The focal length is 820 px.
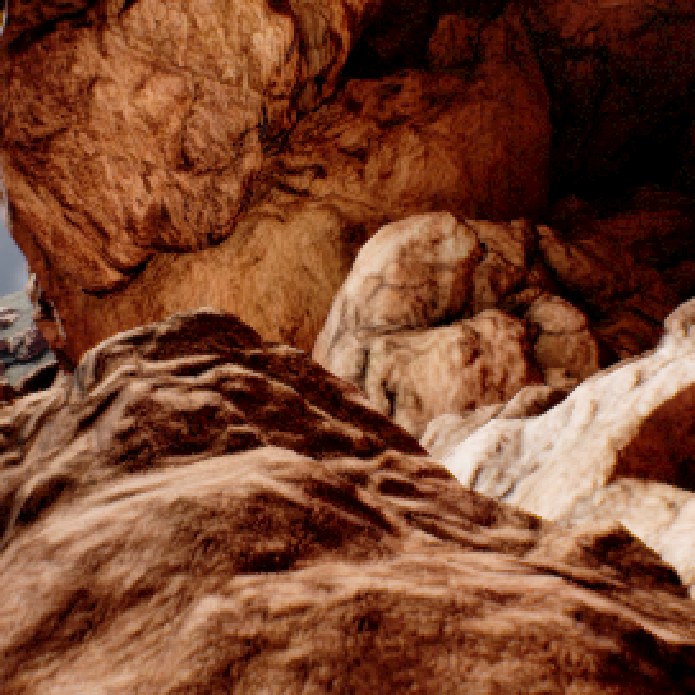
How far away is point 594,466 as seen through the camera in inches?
499

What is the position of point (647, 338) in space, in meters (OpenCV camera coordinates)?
(10.38, -0.46, 29.70)

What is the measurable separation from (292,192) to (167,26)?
841cm

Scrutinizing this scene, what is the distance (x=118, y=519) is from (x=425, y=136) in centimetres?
2767

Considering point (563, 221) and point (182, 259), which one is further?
point (563, 221)

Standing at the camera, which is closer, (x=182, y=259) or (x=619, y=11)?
(x=182, y=259)

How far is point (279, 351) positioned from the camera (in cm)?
1518

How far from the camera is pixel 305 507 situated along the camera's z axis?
956cm

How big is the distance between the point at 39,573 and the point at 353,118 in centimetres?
2870

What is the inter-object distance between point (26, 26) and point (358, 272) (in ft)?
51.1

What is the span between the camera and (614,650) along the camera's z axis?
7.22 metres

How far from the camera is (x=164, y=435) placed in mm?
11818

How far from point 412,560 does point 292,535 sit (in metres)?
1.32

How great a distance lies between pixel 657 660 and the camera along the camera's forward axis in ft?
24.1

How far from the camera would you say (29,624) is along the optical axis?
8033mm

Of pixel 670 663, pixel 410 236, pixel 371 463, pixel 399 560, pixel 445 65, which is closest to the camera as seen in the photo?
pixel 670 663

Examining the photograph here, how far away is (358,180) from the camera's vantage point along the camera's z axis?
33170 millimetres

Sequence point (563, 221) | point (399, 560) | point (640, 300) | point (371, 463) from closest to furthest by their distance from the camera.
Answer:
point (399, 560), point (371, 463), point (640, 300), point (563, 221)

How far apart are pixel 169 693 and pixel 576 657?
3.32 metres

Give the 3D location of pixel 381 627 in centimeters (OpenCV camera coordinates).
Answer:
(26, 237, 727)

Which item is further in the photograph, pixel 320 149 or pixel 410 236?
pixel 320 149

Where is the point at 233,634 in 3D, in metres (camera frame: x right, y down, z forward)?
(-1.02, 2.47, 7.26)

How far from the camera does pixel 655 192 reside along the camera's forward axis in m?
39.4
